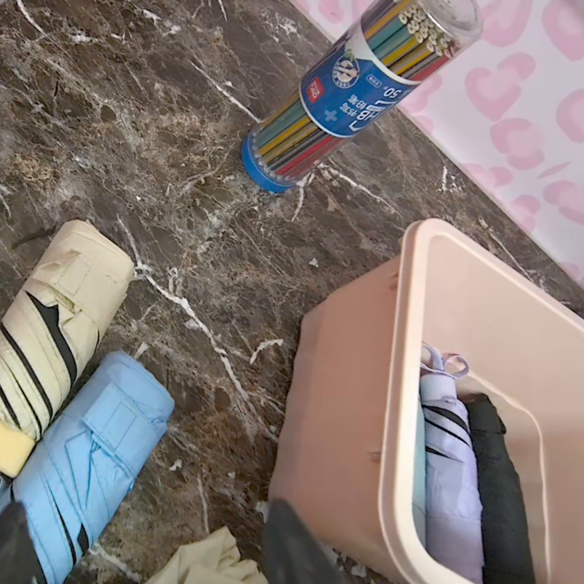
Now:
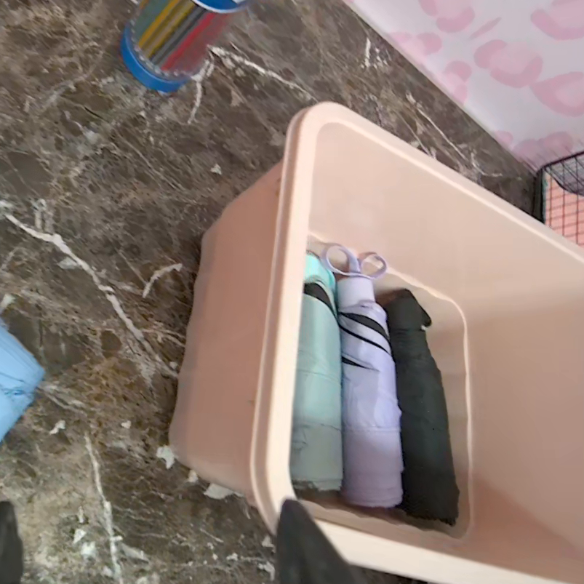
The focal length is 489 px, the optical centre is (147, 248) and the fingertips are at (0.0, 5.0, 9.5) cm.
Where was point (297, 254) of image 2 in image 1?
[415, 341]
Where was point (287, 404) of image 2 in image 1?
[409, 474]
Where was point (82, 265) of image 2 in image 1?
[203, 328]
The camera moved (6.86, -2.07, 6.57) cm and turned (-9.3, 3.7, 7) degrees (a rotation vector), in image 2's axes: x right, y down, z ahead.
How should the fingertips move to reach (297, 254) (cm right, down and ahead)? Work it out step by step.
Same point in image 1: (415, 341)
Lens distortion: small
With the camera's turn undone = (415, 341) rotated by (9.3, -3.7, -7) degrees = (377, 229)
Disparity in x = 377 - 297 = 80 px
Pixels from centre = 377 - 147 = 230 px
Depth = (focal length × move right - pixels from centre × move ahead) / disparity = (489 × 6.86 - 230 × 6.57) / 80 = (3354.54 - 1511.1) / 80 = 1843.44 / 80 = 23.0 cm
Right of the camera = (x - centre x) × depth / focal length = (297 - 147) × 23.0 / 489 = 7.1 cm
Down from the camera = (y - centre y) × depth / focal length = (254 - 248) × 23.0 / 489 = 0.3 cm
Offset = (right, down, depth) - fingertips = (7.1, 0.3, 23.0) - (0.0, 5.0, 9.5) = (7.1, -4.7, 13.5) cm
Between the fingers? no
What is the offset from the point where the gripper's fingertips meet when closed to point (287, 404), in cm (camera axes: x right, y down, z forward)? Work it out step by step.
Same point in image 1: (409, 474)
Lens distortion: small
With the camera's turn undone = (409, 474) rotated by (9.3, -3.7, -7) degrees = (376, 350)
Disparity in x = 376 - 287 = 89 px
Pixels from centre = 376 - 147 = 229 px
Depth = (focal length × move right - pixels from centre × move ahead) / disparity = (489 × 6.86 - 229 × 6.57) / 89 = (3354.54 - 1504.53) / 89 = 1850.01 / 89 = 20.8 cm
Right of the camera ≈ 6.0 cm
Down from the camera ≈ 6.2 cm
Offset = (right, down, depth) - fingertips = (6.0, 6.2, 20.8) - (0.0, 5.0, 9.5) = (6.0, 1.2, 11.3) cm
Between the fingers? no
